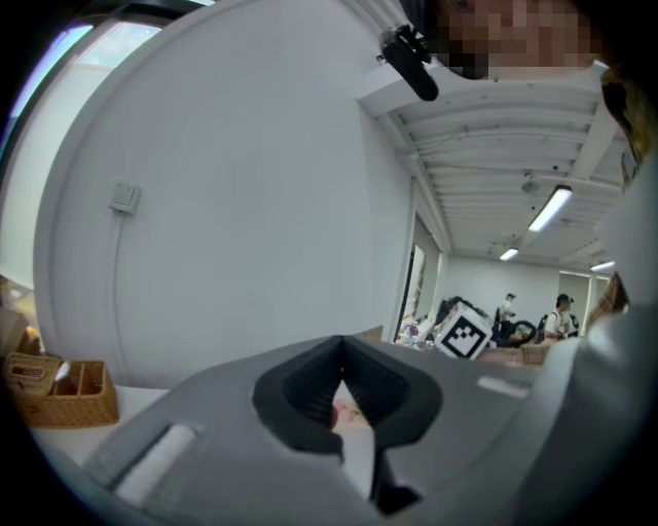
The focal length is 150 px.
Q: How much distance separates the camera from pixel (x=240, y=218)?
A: I'd estimate 48.6 centimeters.
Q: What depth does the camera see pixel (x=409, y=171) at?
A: Depth: 149.5 centimeters.
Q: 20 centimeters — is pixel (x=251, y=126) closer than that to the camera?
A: No.
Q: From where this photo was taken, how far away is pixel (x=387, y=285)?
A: It's 133.3 centimeters away.
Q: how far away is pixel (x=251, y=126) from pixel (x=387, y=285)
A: Roughly 139.8 centimeters.
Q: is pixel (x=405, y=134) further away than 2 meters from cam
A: No.
